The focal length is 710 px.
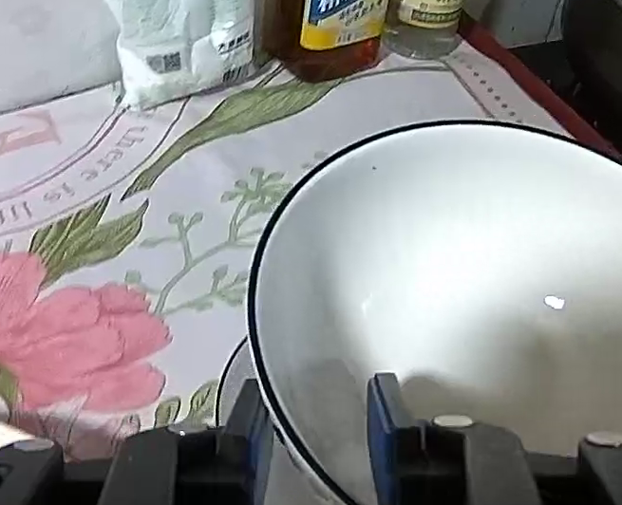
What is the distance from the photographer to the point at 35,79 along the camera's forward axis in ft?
1.537

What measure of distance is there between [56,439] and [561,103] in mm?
455

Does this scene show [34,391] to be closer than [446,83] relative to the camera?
Yes

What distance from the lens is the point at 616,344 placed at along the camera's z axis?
0.180 meters

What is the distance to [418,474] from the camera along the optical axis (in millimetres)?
102

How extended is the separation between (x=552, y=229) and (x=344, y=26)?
346 mm

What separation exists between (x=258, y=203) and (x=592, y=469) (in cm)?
36.1

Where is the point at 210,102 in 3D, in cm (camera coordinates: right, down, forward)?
(-7.1, -10.5, 48.9)

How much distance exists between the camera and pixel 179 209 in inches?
16.72

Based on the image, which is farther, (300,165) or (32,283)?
(300,165)

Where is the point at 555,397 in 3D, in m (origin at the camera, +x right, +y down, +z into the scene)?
(0.067, 0.040, 0.186)

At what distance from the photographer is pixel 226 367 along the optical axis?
0.358 meters

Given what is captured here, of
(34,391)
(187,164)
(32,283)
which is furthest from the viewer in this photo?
(187,164)

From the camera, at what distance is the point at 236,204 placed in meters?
0.432

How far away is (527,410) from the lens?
7.34 inches

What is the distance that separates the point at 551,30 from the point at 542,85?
0.199 meters

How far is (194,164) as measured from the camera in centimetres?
44.8

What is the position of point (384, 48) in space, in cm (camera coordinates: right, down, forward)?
(6.0, -16.6, 56.1)

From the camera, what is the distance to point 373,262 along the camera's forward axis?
0.184 meters

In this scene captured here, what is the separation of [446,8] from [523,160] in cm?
38.7

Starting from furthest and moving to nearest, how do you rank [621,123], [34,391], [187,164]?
[621,123]
[187,164]
[34,391]

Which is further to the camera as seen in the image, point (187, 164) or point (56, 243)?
point (187, 164)
